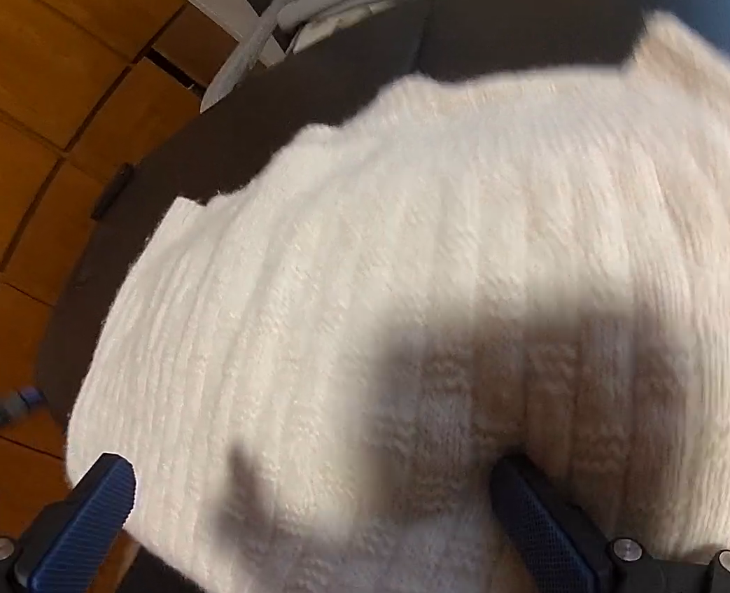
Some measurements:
For the spot at pixel <199, 163> and the spot at pixel <464, 68>, whose distance to the camera is larger?
[1] the spot at pixel <199, 163> [2] the spot at pixel <464, 68>
1
Where along the depth axis is the spot at pixel <25, 575>, counting from the camera?
[1] 9 cm [2] 5 cm [3] 16 cm [4] 3 cm
2
I'd like to know the distance between the spot at pixel <123, 176> and the spot at pixel <185, 190>.
[1] 44 cm [2] 63 cm
1
Which has more distance from the camera: the spot at pixel <185, 190> or the spot at pixel <129, 138>?
[1] the spot at pixel <185, 190> [2] the spot at pixel <129, 138>
2
Estimate the distance from the camera to the spot at pixel <234, 3>.
[1] 121 cm [2] 68 cm [3] 38 cm [4] 217 cm
1
please estimate depth for the spot at pixel <123, 176>
[1] 35 cm [2] 53 cm [3] 81 cm
3
